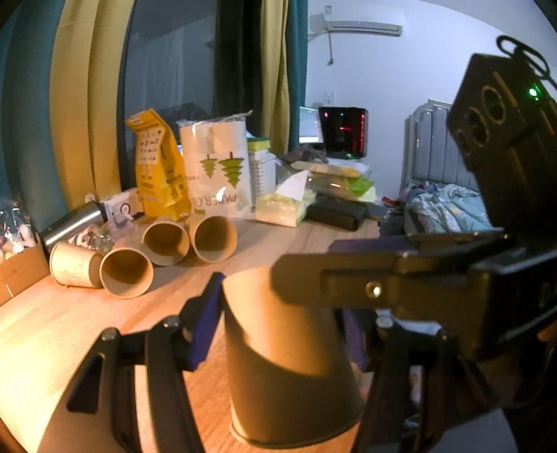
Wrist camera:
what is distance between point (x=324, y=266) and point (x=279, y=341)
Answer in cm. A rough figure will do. 3 cm.
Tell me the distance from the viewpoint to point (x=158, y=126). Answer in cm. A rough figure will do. 40 cm.
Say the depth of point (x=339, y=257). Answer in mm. 67 mm.
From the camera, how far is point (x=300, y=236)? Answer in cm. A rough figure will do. 41 cm.
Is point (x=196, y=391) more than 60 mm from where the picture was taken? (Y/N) Y.
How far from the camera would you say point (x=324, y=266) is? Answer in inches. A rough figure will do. 3 in.
